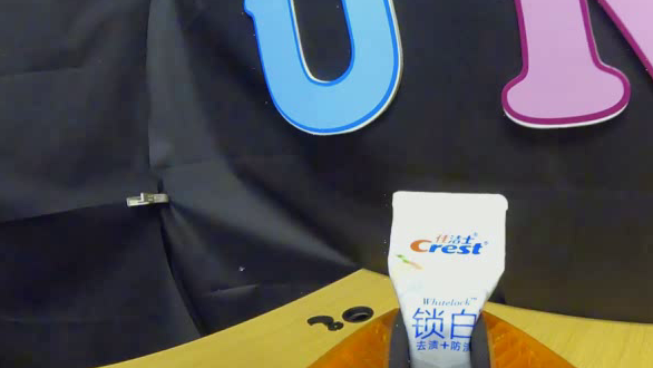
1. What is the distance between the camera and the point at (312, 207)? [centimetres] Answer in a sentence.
The z-distance from the camera to the point at (312, 207) is 67.3 cm.
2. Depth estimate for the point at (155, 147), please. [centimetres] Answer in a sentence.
From the lens, the point at (155, 147) is about 87.3 cm away.
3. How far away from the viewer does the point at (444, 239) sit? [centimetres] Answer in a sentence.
Measured from the camera, the point at (444, 239) is 13.2 cm away.
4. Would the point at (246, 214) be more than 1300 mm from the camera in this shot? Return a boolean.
False
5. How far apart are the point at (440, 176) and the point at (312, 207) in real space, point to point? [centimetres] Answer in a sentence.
The 3D distance between the point at (440, 176) and the point at (312, 207) comes to 30.2 cm.
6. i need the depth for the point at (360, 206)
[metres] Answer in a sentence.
Relative to the camera, the point at (360, 206) sits at a depth of 0.577 m.
